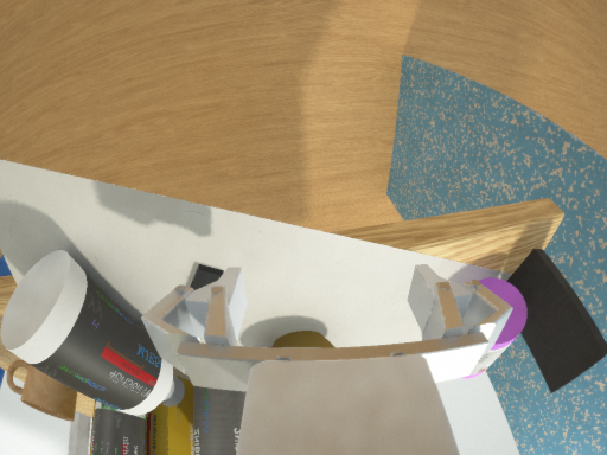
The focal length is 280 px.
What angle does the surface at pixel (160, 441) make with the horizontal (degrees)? 90 deg
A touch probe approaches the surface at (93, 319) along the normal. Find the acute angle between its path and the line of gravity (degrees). 86 deg
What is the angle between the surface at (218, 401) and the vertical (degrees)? 0 deg
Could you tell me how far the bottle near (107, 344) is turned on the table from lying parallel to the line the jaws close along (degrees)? 79 deg
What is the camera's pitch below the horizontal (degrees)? 48 deg
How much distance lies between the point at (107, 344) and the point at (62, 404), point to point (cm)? 25.2 cm
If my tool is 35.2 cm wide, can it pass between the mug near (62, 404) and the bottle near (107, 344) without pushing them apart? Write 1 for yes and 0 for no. 0
